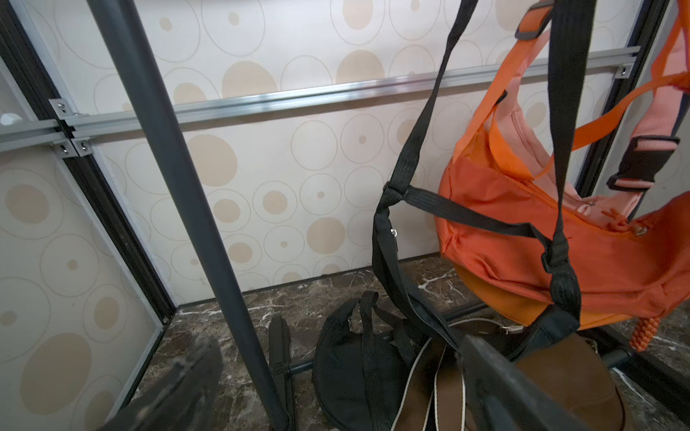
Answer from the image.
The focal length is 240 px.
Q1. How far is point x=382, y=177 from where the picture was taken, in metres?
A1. 0.606 metres.

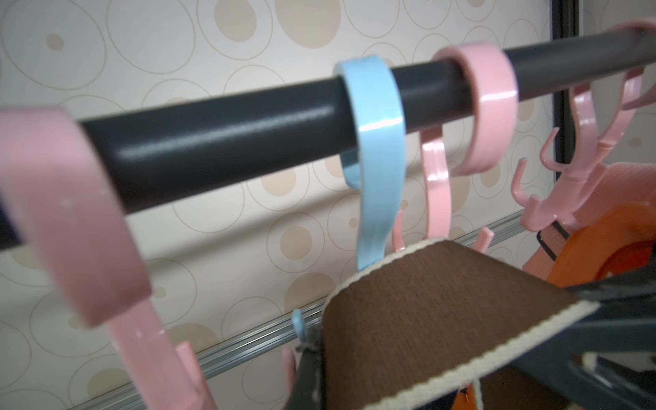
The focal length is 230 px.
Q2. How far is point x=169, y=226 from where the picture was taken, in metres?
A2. 0.345 metres.

